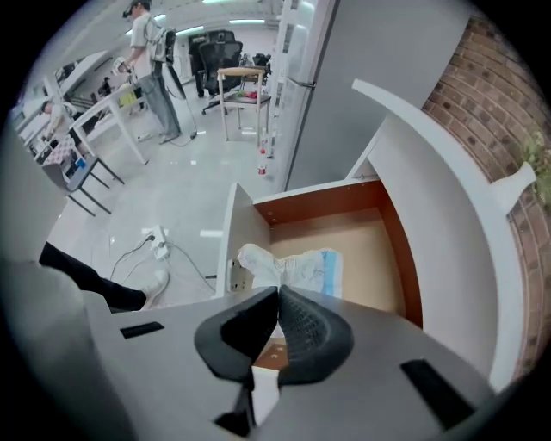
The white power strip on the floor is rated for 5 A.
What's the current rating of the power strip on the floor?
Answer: The power strip is rated for 5 A.
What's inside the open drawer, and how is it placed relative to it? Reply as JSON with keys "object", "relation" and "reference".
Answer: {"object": "white and blue crumpled packet", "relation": "in", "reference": "open drawer"}
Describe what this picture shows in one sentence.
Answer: A wrist-camera view of a black gripper over an open drawer in a bright lab-like room, with a person standing near a table in the background.
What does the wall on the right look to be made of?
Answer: Brick, or a brick-look covering
What's the camera's distance to the wooden drawer at (344, 237), in mm? A rough figure will do. Say it as you would aloud.
Answer: two hundred sixty-eight millimetres
